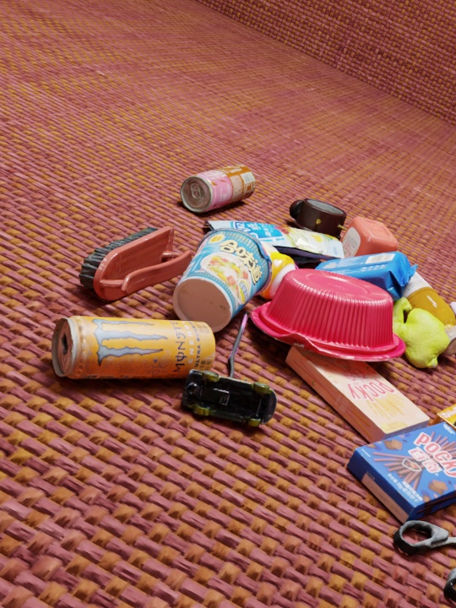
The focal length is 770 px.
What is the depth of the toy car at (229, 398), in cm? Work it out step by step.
Opposite edges: (184, 388), (275, 409)
Physical size across the line of sight ≈ 9.0 cm
Size in pixels = √((275 − 184)² + (409 − 388)²) = 93 px
Distance from the camera = focal length × physical size ÷ size in pixels = 770 × 9.0 ÷ 93 = 74.5 cm
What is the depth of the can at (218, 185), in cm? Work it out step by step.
Opposite edges: (181, 200), (253, 175)
Physical size across the line of sight ≈ 12.0 cm
Size in pixels = √((253 − 181)² + (200 − 175)²) = 76 px
Distance from the camera = focal length × physical size ÷ size in pixels = 770 × 12.0 ÷ 76 = 121.6 cm
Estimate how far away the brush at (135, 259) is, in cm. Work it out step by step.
Opposite edges: (93, 290), (189, 250)
Physical size across the line of sight ≈ 11.8 cm
Size in pixels = √((189 − 93)² + (290 − 250)²) = 104 px
Distance from the camera = focal length × physical size ÷ size in pixels = 770 × 11.8 ÷ 104 = 87.4 cm
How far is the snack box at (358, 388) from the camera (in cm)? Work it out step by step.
Opposite edges: (292, 346), (390, 434)
Physical size across the line of sight ≈ 14.9 cm
Size in pixels = √((390 − 292)² + (434 − 346)²) = 132 px
Distance from the camera = focal length × physical size ÷ size in pixels = 770 × 14.9 ÷ 132 = 86.9 cm
